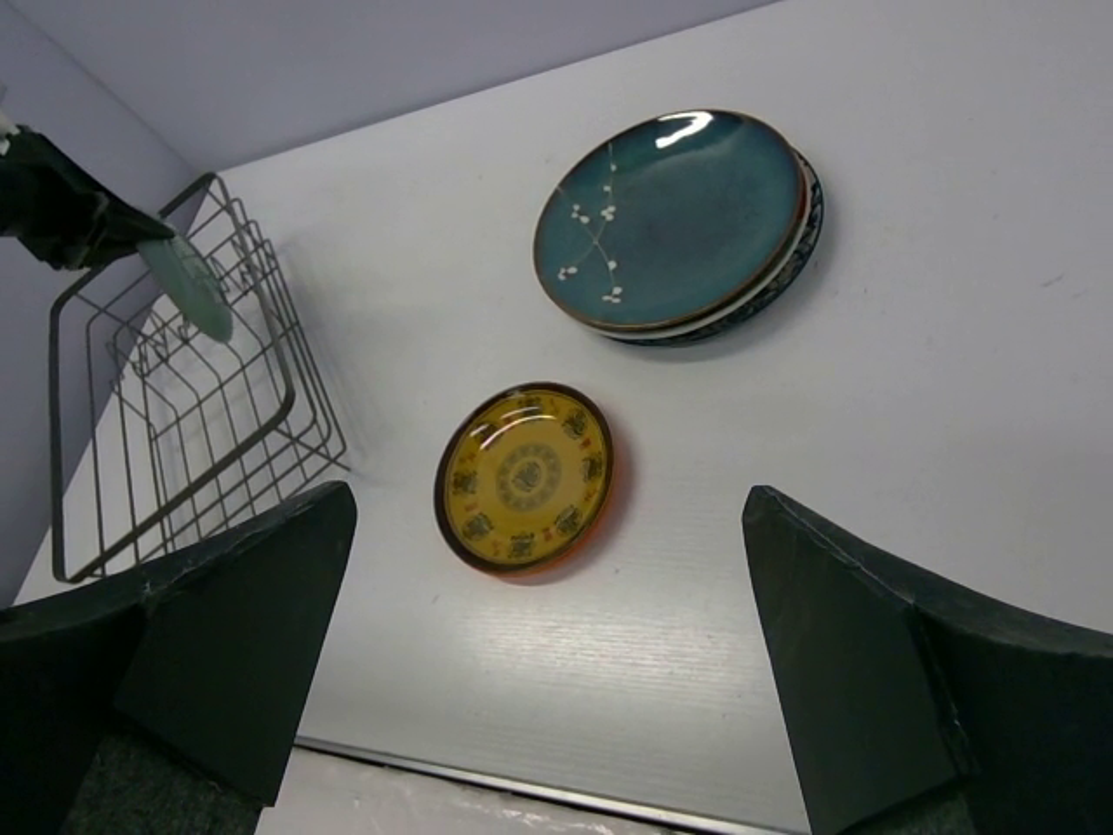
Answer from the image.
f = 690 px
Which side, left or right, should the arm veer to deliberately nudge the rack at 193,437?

Left

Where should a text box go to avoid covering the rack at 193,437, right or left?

Right

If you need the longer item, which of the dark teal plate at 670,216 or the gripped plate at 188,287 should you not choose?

The gripped plate

